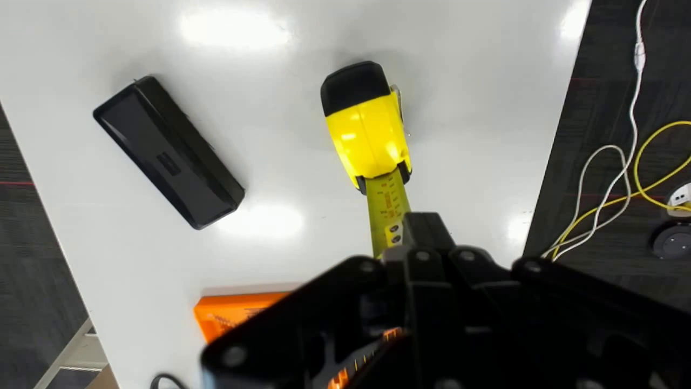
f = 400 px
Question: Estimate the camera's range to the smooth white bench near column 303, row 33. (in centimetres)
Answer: 29 cm

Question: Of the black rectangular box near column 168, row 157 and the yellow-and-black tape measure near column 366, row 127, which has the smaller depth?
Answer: The yellow-and-black tape measure

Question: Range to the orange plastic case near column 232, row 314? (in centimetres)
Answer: 40 cm

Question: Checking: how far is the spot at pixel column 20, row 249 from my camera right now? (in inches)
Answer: 63 in

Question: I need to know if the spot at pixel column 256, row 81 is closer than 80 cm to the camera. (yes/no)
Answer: Yes

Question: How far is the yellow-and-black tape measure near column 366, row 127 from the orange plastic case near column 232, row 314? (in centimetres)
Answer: 26 cm

